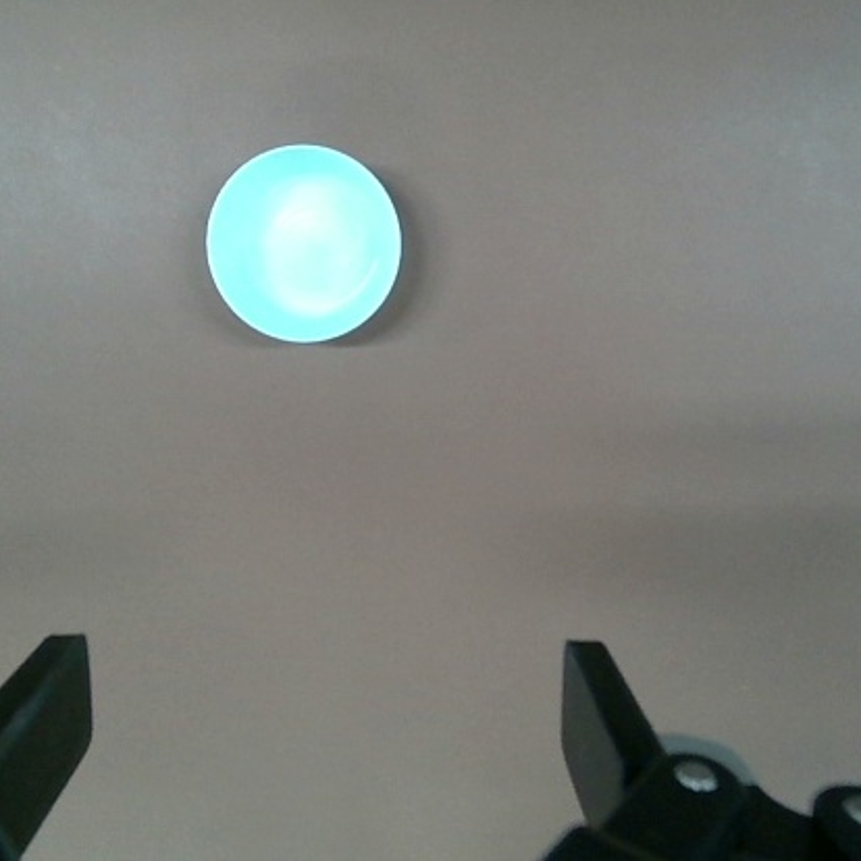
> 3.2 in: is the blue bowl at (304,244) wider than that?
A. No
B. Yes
B
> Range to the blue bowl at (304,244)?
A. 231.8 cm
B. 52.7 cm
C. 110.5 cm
B
